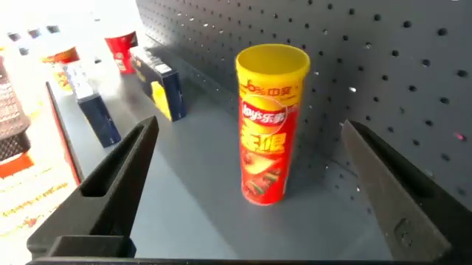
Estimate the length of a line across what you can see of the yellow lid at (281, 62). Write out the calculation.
Physical size ≈ 6.8 cm
Endpoints: (236, 62), (310, 62)
Size in pixels = 310 − 236 = 74 px
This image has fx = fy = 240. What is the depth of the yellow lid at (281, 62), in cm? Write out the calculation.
Depth = focal length × physical size ÷ size in pixels = 240 × 6.8 ÷ 74 = 22.1 cm
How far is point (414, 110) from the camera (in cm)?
22.1
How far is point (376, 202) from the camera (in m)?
0.093
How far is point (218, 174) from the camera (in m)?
0.391
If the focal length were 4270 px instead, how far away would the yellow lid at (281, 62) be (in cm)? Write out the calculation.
Depth = focal length × physical size ÷ size in pixels = 4270 × 6.8 ÷ 74 = 392.4 cm
